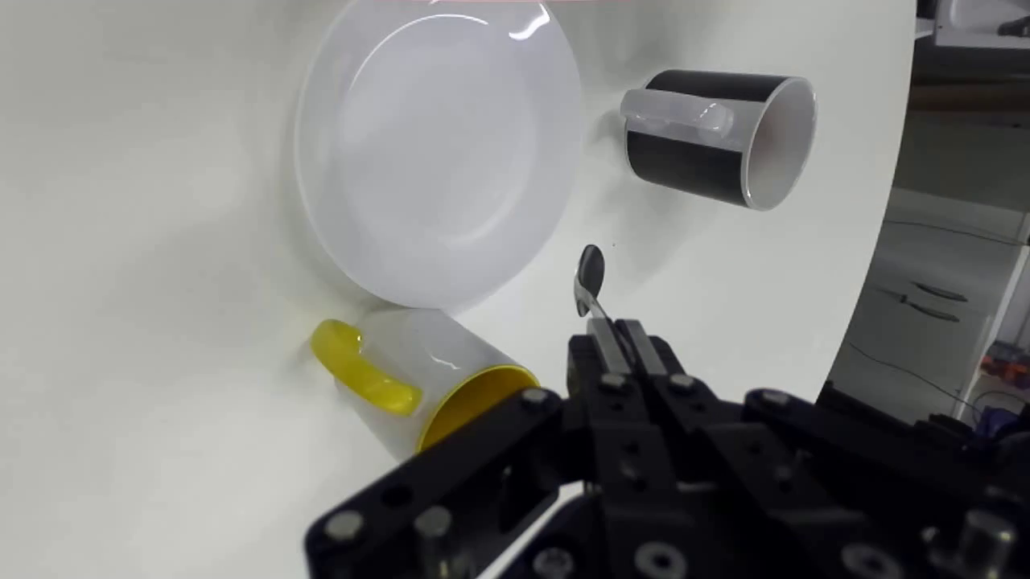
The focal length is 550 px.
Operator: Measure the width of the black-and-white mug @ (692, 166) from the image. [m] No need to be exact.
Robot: About 0.09 metres, judging by the image.
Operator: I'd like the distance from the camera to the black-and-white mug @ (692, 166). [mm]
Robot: Roughly 377 millimetres from the viewpoint.
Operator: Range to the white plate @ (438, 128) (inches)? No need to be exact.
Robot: Its depth is about 12 inches.
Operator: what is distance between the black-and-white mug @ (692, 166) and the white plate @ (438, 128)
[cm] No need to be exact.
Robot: Close to 18 centimetres.
